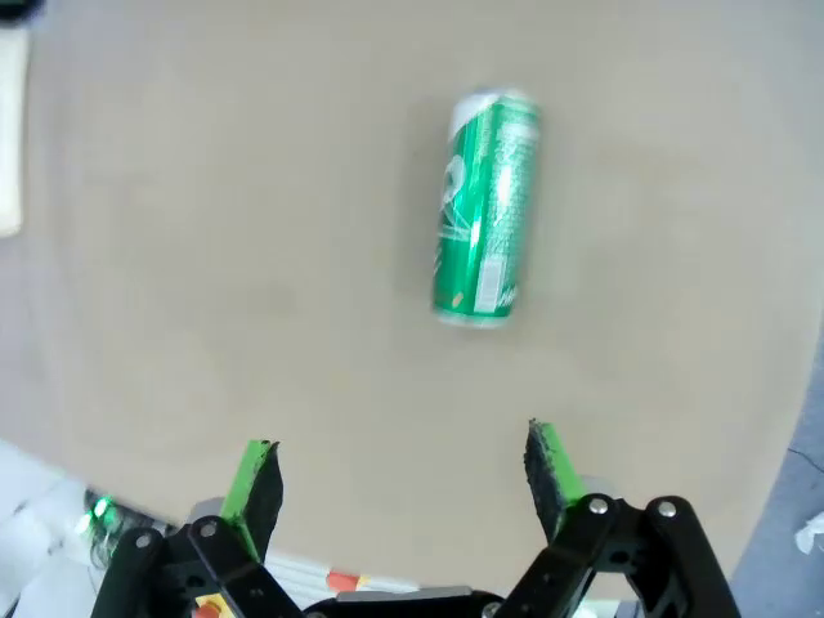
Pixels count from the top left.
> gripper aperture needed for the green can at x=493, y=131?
5.0 cm
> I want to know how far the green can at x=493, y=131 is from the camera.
Roughly 24.3 cm from the viewpoint.
